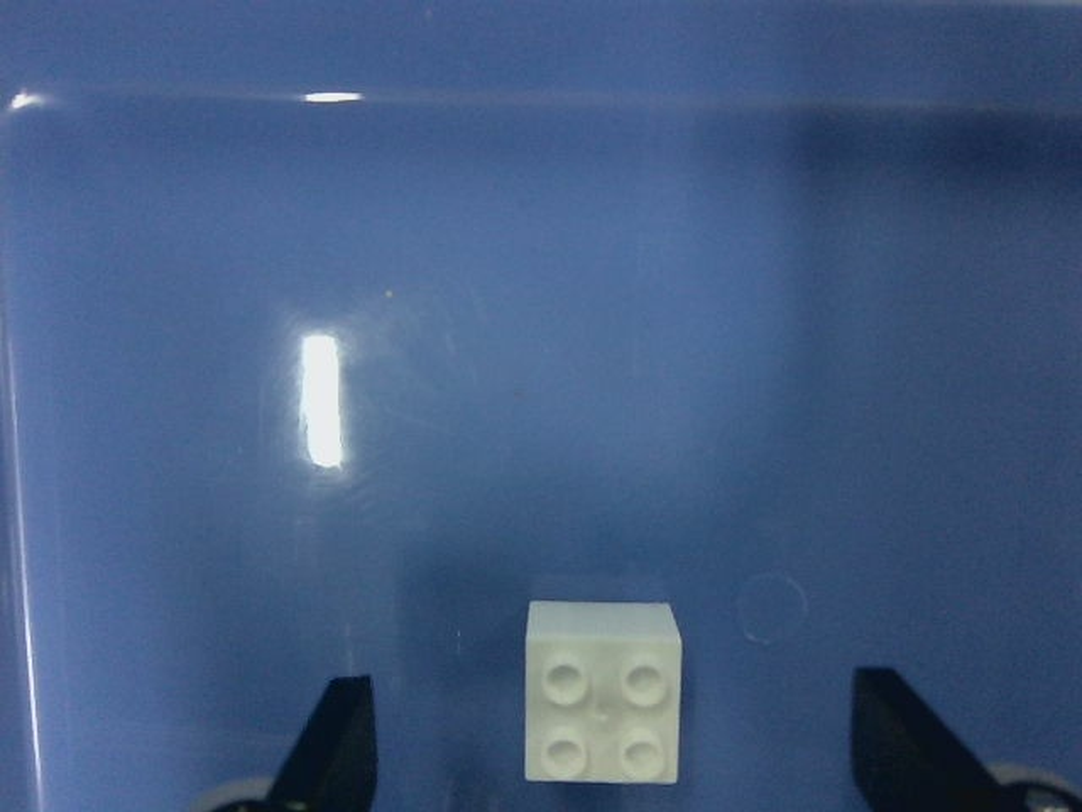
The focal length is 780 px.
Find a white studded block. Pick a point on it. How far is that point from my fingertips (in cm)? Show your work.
Where the fingertips would meet: at (606, 690), depth ≈ 16.0 cm
White studded block: at (602, 660), depth ≈ 16.1 cm
Ahead = object depth - fingertip depth = 16.1 - 16.0 = 0.1 cm
Right of the fingertips ≈ -0.1 cm
Down from the fingertips ≈ -0.6 cm
Straight-line distance = √(ahead² + right² + down²) = √(0.1² + (-0.1)² + (-0.6)²) = 0.6 cm
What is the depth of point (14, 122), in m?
0.17
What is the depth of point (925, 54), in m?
0.16
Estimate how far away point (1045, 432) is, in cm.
17.4
